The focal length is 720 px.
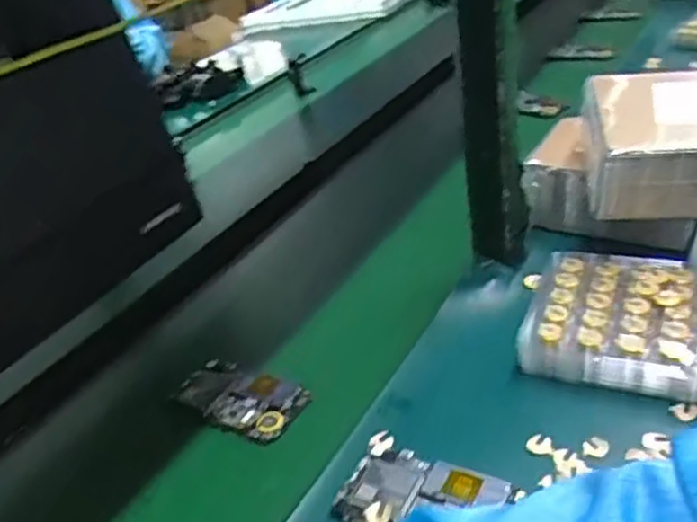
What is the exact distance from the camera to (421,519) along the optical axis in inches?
13.15

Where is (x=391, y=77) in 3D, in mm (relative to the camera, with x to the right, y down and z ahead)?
(81, -343, 1348)

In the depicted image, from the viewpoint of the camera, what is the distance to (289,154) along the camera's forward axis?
1.421 meters

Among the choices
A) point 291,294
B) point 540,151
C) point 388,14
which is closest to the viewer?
point 540,151

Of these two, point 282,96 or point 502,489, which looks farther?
point 282,96

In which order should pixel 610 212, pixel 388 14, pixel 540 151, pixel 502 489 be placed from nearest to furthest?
1. pixel 502 489
2. pixel 610 212
3. pixel 540 151
4. pixel 388 14

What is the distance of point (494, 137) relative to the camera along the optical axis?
2.160 feet

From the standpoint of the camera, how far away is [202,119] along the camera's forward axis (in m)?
1.457

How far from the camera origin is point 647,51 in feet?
4.665

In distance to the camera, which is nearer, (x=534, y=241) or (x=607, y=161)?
(x=607, y=161)

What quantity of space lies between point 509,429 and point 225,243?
0.709 m

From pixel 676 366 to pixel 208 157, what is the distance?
3.524ft

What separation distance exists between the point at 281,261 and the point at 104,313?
1.088 feet

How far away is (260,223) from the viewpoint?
1.189m

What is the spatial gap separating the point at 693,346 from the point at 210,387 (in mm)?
415

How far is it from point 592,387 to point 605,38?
1.205 metres

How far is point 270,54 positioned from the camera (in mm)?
2091

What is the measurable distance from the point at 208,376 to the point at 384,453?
0.204 metres

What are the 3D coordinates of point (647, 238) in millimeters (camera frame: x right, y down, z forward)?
(319, -24, 756)

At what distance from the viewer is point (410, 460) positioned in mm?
533

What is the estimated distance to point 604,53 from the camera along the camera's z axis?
1.391 metres

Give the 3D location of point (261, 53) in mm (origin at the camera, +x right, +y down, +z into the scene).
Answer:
(-253, -604, 2113)

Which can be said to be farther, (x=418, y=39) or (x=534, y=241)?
(x=418, y=39)
